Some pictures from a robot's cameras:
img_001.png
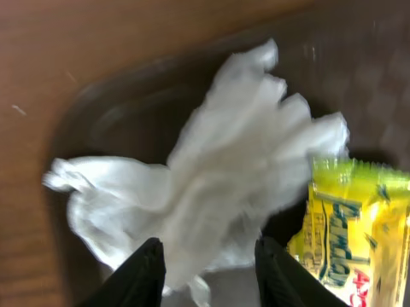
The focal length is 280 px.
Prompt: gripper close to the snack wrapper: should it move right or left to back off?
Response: Left.

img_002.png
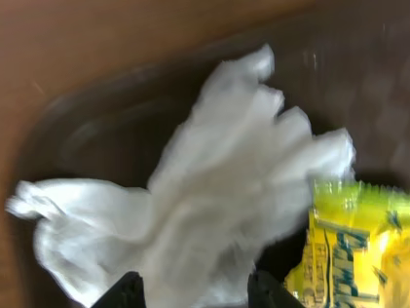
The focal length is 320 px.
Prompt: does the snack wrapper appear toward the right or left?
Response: Right.

